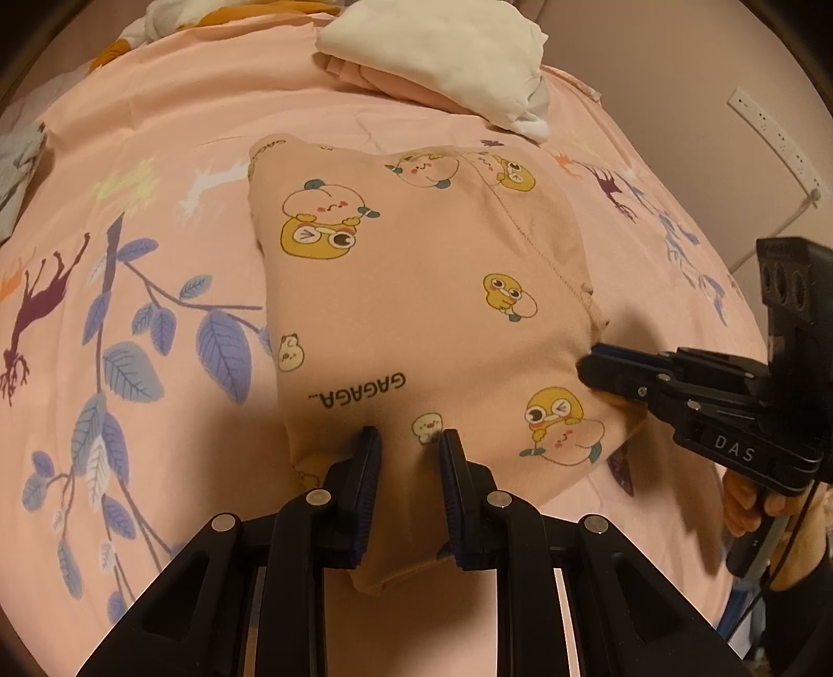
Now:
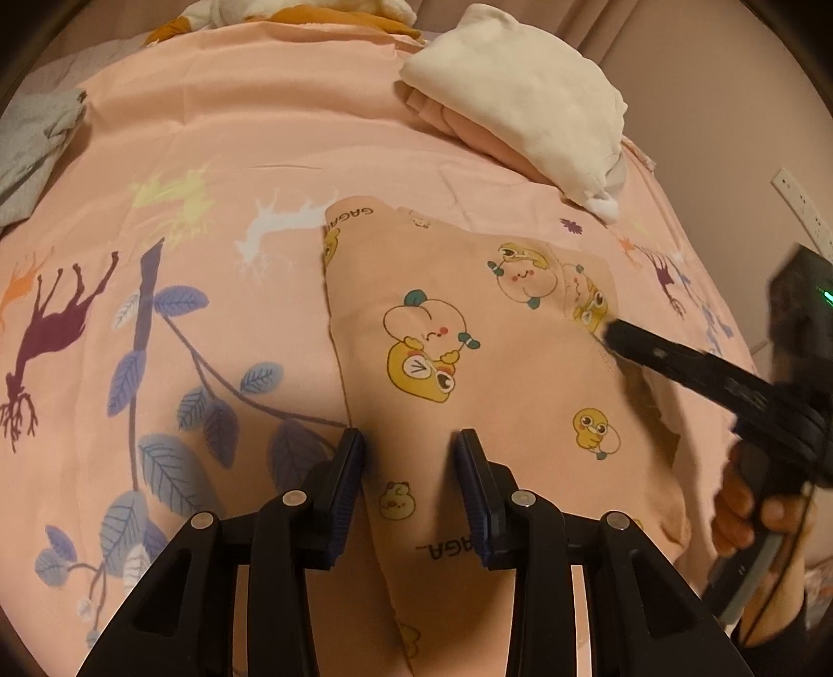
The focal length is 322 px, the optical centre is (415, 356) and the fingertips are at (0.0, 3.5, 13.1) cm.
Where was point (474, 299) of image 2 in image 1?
[371, 189]
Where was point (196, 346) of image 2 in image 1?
[147, 276]
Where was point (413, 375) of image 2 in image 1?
[302, 241]
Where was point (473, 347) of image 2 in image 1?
[373, 216]
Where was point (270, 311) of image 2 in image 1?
[205, 239]
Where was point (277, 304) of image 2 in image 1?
[211, 234]
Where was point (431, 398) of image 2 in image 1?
[322, 257]
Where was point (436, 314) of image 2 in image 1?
[335, 194]
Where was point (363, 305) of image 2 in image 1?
[272, 207]
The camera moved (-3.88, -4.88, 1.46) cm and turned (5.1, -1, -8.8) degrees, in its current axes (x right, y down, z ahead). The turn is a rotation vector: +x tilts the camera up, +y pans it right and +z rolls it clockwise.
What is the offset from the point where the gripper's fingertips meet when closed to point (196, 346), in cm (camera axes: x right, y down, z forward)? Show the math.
Match in image 1: (147, 276)
Lens distortion: too large to triangulate
Estimated depth ≈ 11.5 cm
Right of the camera ≈ -9.5 cm
Down from the camera ≈ -0.4 cm
Offset = (right, down, depth) - fingertips = (-9.5, -0.4, 11.5) - (0.0, 3.5, 13.1) = (-9.5, -3.9, -1.6) cm
If I closed now, would that point be between the fingertips? no
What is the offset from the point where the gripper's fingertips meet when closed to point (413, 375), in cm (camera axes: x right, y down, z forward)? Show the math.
Match in image 1: (302, 241)
Lens distortion: too large to triangulate
Estimated depth ≈ 11.8 cm
Right of the camera = (x - centre x) * depth / focal length = (413 - 415) * 11.8 / 322 = -0.1 cm
Down from the camera = (y - centre y) * depth / focal length = (375 - 356) * 11.8 / 322 = 0.7 cm
Offset = (right, down, depth) - fingertips = (-0.1, 0.7, 11.8) - (0.0, 3.5, 13.1) = (-0.1, -2.8, -1.3) cm
If I closed now, would that point be between the fingertips? no
